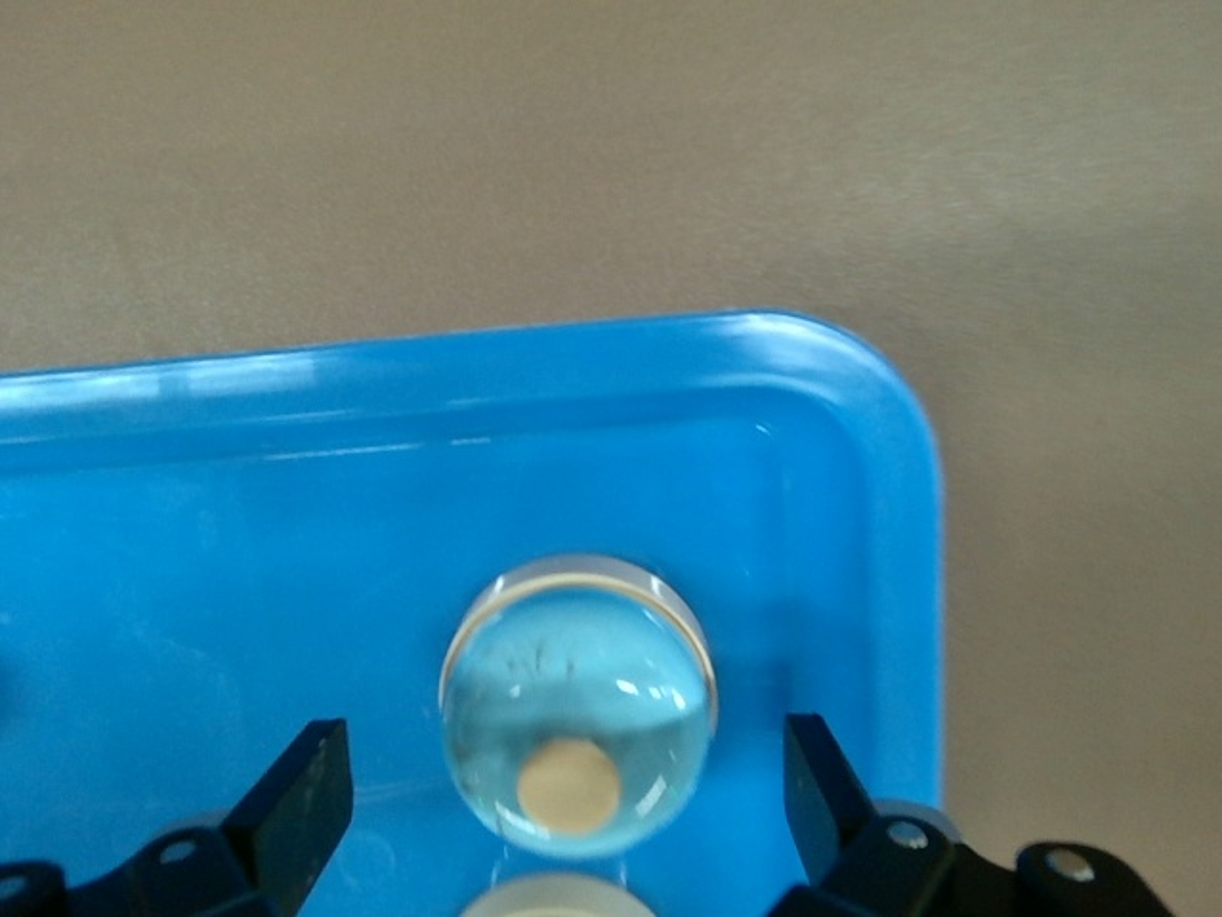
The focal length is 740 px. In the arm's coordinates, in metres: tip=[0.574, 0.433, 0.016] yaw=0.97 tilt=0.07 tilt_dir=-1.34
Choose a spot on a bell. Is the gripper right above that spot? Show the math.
Bell: at (579, 703)
Going straight down, the gripper lands at: (566, 730)
Gap right in the picture ≈ 0.004 m
Gap up in the picture ≈ 0.015 m
Picture right, in the arm's axes = (cos(yaw), sin(yaw)) = (cos(0.97), sin(0.97)) = (0.565, 0.825)
Picture up, in the arm's axes = (-sin(yaw), cos(yaw)) = (-0.825, 0.565)
Move = gap right × picture right + gap up × picture up = 0.004 × (0.565, 0.825) + 0.015 × (-0.825, 0.565) = (-0.010, 0.012) m
Target = tip + move = (0.574, 0.433) + (-0.010, 0.012) = (0.564, 0.445) m
Distance to move = √((-0.010)² + 0.012²) = 0.016 m
Lined up (within 0.02 m)? 0.016 < 0.02, so yes
